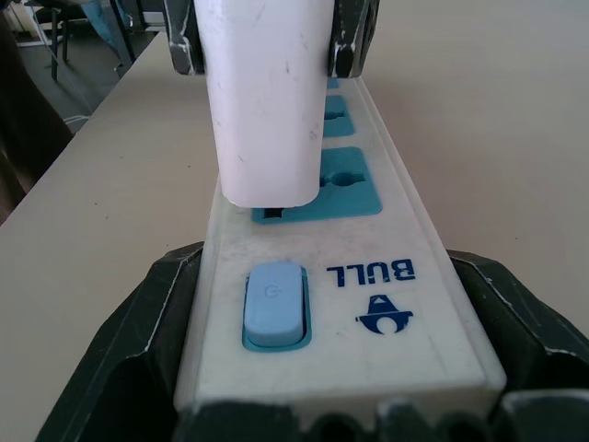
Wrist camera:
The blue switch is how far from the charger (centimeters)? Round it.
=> 4 cm
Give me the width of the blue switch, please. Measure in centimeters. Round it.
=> 1 cm
